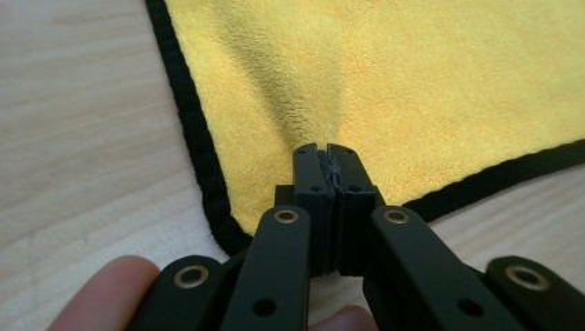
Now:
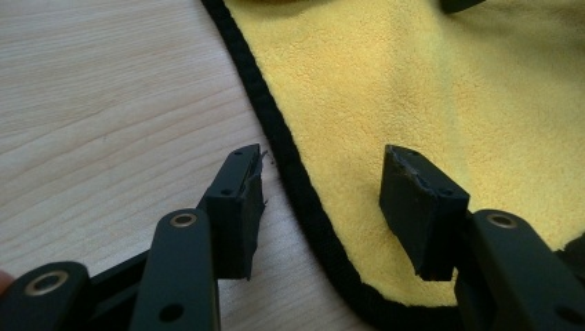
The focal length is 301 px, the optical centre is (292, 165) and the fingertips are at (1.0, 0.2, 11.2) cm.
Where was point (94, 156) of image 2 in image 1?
[15, 265]
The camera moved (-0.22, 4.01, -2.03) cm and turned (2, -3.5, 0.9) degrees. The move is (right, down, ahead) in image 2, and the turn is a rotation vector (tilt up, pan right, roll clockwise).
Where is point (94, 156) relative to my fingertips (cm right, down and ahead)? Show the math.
Same point in image 1: (15, 265)
Lens distortion: small
With the camera's turn undone = (15, 265) rotated by (-2, 3.5, -0.9) degrees = (46, 275)
Disparity in y = 275 - 156 = 119 px
Pixels from centre = 275 - 165 = 110 px
Depth = (focal length * move down - pixels from centre * move ahead) / disparity = (301 * 4.01 - 110 * (-2.03)) / 119 = (1207.01 - (-223.3)) / 119 = 1430.31 / 119 = 12.0 cm
Right of the camera = (x - centre x) * depth / focal length = (94 - 292) * 12.0 / 301 = -7.9 cm
Down from the camera = (y - centre y) * depth / focal length = (156 - 165) * 12.0 / 301 = -0.4 cm
From the fingertips = (right, down, depth) - fingertips = (-7.9, -0.4, 12.0) - (1.0, 0.2, 11.2) = (-8.9, -0.6, 0.8) cm
Between the fingers? no
